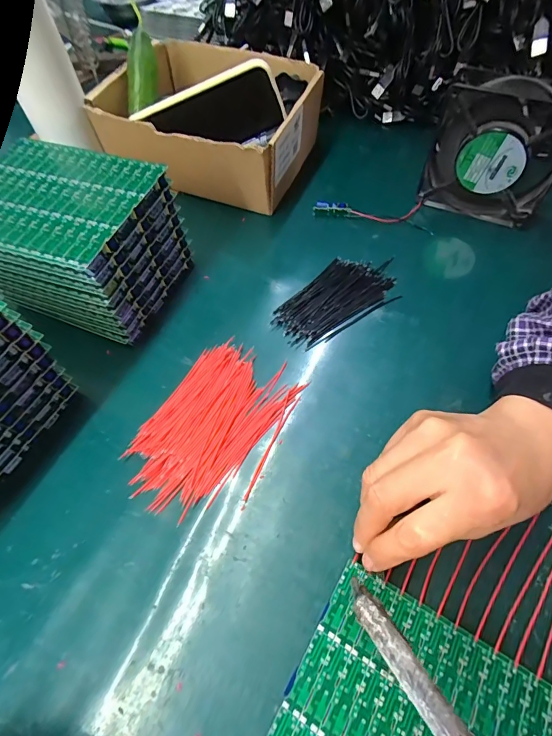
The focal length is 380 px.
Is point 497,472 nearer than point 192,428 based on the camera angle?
Yes

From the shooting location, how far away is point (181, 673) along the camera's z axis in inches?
8.84

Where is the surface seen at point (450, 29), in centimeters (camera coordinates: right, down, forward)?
(18.7, -36.3, 40.9)

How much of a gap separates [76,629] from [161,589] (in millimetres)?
55

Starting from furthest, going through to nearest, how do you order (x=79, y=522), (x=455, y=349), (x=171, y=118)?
(x=171, y=118), (x=455, y=349), (x=79, y=522)

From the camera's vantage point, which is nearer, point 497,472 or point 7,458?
point 497,472

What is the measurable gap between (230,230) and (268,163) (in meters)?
0.085

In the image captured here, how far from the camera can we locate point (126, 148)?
424 millimetres

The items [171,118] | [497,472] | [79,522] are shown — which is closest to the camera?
[497,472]

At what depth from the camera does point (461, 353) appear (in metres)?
0.342

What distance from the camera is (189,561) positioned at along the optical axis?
256 mm

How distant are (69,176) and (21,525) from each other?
0.275 meters

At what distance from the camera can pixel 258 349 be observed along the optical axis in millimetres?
342

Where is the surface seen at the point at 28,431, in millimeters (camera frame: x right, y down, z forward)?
(-191, 49, 293)

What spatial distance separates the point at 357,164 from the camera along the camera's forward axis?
0.507 meters

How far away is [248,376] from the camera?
12.88 inches

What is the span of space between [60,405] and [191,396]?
10.9cm

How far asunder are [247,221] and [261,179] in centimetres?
5.4

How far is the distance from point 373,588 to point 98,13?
101.0 centimetres

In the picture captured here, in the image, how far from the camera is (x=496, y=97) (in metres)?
0.328

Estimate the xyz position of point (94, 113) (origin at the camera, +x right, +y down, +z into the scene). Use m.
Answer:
(-0.190, -0.266, 0.398)

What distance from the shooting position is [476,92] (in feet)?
1.087

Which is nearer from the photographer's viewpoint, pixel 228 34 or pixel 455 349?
pixel 455 349
